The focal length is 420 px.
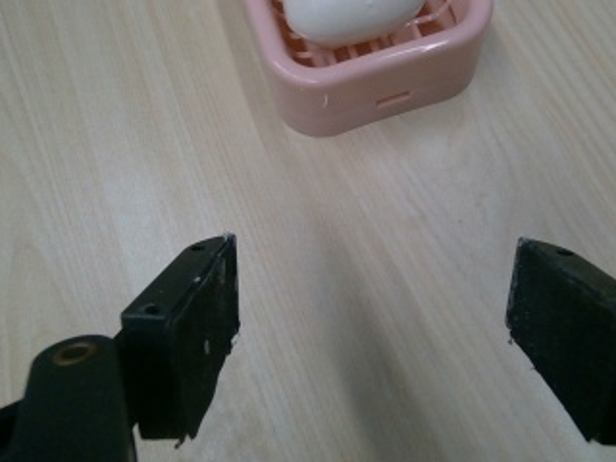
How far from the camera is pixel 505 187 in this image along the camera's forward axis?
157mm

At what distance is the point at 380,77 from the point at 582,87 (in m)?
0.090

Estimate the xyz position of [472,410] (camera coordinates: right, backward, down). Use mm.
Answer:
(56, -138, 61)

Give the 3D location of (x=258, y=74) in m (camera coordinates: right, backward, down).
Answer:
(-0.021, -0.182, -0.068)

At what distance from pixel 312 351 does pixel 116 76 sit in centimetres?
14.7

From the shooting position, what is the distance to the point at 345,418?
0.142 meters

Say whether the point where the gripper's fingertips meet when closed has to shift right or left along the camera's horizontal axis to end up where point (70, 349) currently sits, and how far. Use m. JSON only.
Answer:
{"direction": "left", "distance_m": 0.052}

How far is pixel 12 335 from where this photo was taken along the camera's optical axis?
163mm

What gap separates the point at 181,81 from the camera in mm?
185

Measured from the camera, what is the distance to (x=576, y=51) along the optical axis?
0.556ft

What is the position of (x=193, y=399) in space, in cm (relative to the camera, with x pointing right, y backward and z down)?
(-2.0, -7.5, 3.0)

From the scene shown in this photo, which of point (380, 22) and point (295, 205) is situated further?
point (295, 205)

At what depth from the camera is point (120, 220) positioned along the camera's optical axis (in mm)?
171

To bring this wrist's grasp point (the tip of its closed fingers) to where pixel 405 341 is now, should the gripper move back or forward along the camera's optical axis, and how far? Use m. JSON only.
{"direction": "forward", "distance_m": 0.035}

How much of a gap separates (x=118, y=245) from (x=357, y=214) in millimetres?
94

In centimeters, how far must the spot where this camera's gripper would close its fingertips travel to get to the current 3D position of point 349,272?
4.4

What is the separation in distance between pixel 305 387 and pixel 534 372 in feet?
0.260

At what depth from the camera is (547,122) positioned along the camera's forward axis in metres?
0.162

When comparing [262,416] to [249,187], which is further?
[249,187]

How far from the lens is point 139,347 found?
67 millimetres

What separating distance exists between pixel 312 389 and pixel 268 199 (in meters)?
0.073

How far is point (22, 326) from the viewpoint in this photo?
0.538ft

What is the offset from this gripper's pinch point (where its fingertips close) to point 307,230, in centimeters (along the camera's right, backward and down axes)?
(-1.6, -5.0, -0.7)

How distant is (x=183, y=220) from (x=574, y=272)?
13.6 centimetres
